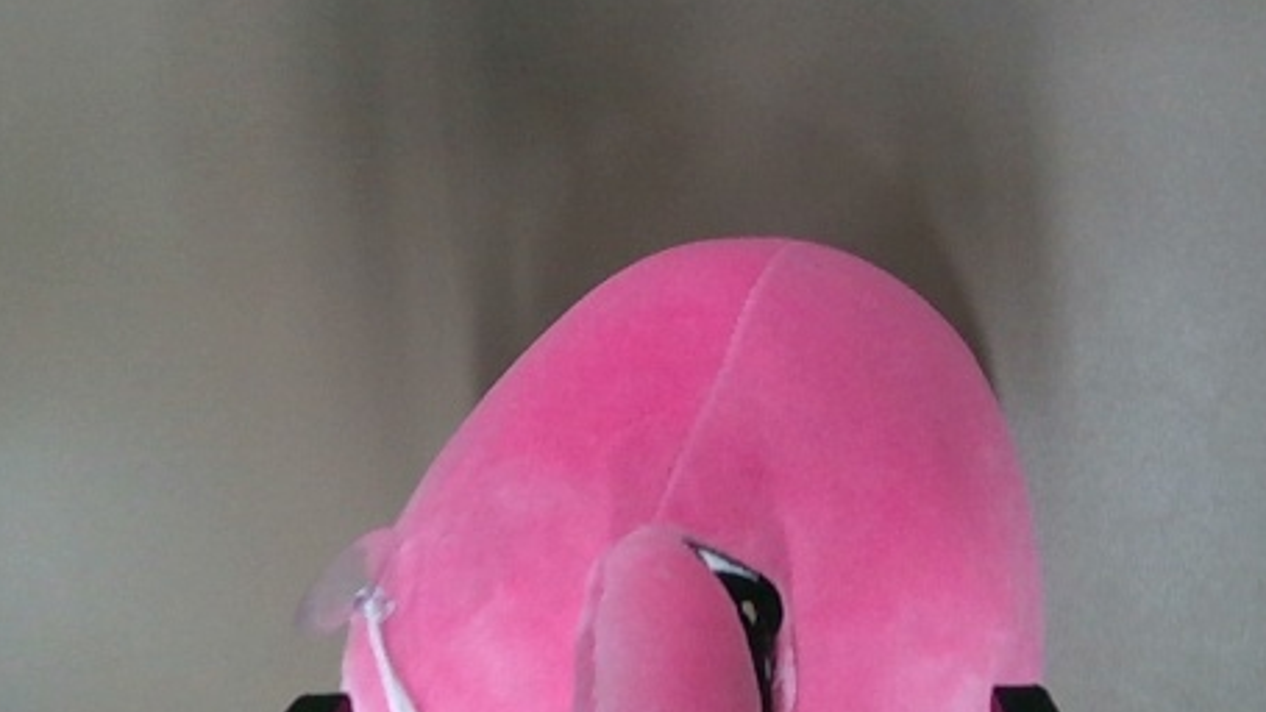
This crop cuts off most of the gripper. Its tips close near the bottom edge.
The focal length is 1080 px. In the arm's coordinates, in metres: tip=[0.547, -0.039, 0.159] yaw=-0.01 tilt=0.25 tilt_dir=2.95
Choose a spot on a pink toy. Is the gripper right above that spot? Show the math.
Pink toy: pixel (699, 602)
Where the gripper would land: (680, 701)
Error right in the picture ~ 0.000 m
Error up in the picture ~ 0.011 m
Picture right, in the arm's axes = (cos(yaw), sin(yaw)) = (cos(-0.01), sin(-0.01)) = (1.000, -0.010)
Picture up, in the arm's axes = (-sin(yaw), cos(yaw)) = (0.010, 1.000)
Move = error right * picture right + error up * picture up = 0.000 * (1.000, -0.010) + 0.011 * (0.010, 1.000) = (0.000, 0.011) m
New position = tip + move = (0.547, -0.039) + (0.000, 0.011) = (0.547, -0.028) m
Length of the move = sqrt(0.000**2 + 0.011**2) = 0.011 m
Lined up (within 0.02 m)? 0.011 < 0.02, so yes
